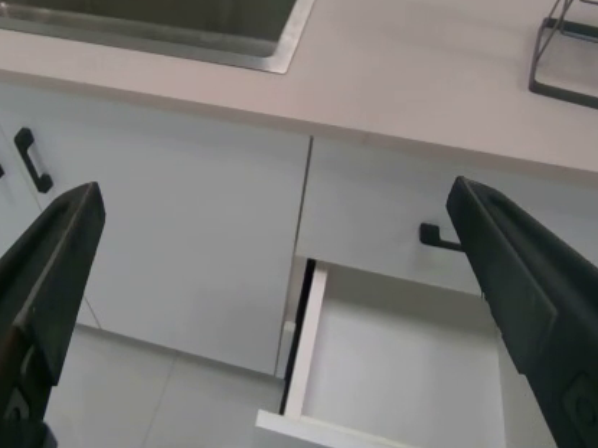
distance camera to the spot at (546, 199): 49 centimetres
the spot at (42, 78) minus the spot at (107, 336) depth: -61 centimetres
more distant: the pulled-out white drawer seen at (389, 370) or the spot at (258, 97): The pulled-out white drawer seen at (389, 370)
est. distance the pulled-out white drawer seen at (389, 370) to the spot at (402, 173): 38 centimetres
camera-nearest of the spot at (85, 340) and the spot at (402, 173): The spot at (402, 173)
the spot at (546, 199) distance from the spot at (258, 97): 30 centimetres
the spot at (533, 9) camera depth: 68 centimetres
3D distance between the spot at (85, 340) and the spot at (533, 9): 106 centimetres
